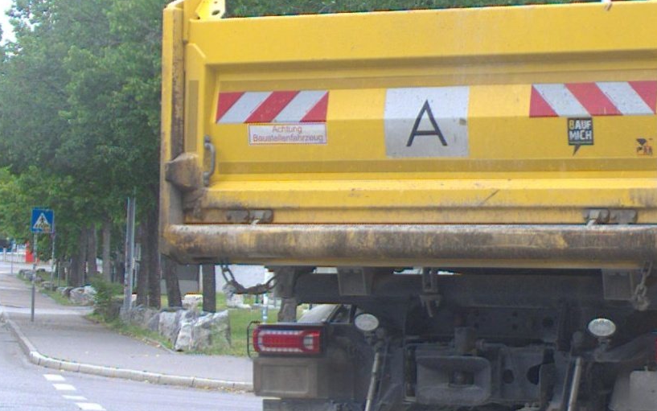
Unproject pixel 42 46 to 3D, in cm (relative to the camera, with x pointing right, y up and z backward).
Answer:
(-638, 351, -6153)

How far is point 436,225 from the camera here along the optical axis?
1140cm

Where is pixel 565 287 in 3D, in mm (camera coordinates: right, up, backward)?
(1135, -391, -13170)

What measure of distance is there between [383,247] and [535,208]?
2.19 ft

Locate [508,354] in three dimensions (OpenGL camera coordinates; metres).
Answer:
(0.84, -0.69, -12.88)

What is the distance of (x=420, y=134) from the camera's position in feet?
37.7

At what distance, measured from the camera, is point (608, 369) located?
11.6m

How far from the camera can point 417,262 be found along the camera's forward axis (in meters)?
11.4

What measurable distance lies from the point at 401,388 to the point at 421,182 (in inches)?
41.6

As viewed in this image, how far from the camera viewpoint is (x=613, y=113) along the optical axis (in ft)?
36.1

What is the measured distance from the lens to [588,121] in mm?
11098

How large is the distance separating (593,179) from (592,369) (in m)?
0.91

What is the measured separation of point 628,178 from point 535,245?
455mm

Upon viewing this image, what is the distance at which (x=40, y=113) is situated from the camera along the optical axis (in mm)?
60846

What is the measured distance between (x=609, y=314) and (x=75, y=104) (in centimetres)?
4904

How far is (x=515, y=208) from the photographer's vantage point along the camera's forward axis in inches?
441

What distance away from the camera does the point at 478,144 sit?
11.3 m

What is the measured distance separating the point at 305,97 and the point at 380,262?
0.82 meters
